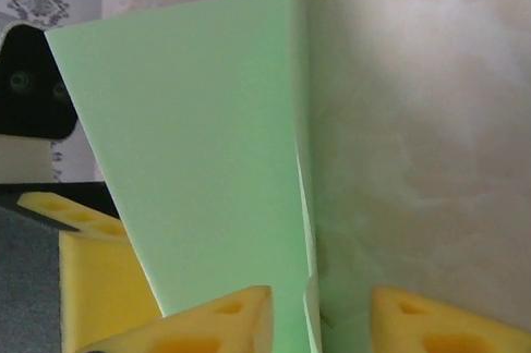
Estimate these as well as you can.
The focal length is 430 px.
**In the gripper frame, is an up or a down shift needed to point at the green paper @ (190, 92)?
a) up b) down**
a)

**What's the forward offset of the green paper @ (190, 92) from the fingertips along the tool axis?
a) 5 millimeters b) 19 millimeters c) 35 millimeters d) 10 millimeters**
c)

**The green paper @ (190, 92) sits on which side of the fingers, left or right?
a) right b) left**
b)

